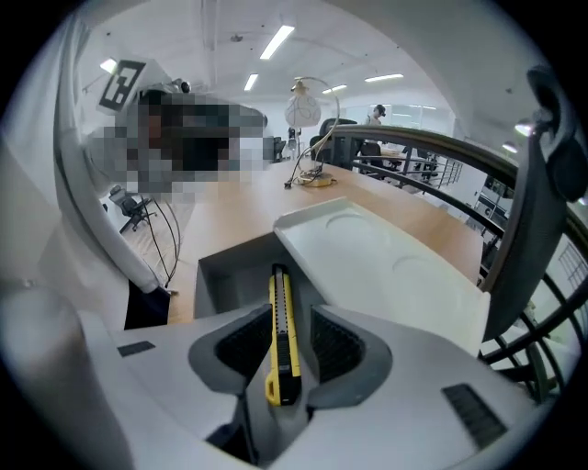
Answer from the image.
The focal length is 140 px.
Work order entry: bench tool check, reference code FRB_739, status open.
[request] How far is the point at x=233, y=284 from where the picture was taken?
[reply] 19.5 cm.
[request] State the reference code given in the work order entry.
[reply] The reference code is FRB_739.
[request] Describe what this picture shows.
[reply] A gripper holds a yellow and black utility knife over an open grey box with a white lid on a wooden table, in a bright office-like room with chairs and a person in the background.
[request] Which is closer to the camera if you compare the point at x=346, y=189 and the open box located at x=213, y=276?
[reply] The open box located at x=213, y=276.
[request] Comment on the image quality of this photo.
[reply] The photo is brightly lit with strong fisheye distortion, dark corners and a pixelated patch at the upper left.
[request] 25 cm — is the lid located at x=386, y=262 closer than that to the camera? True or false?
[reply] True.
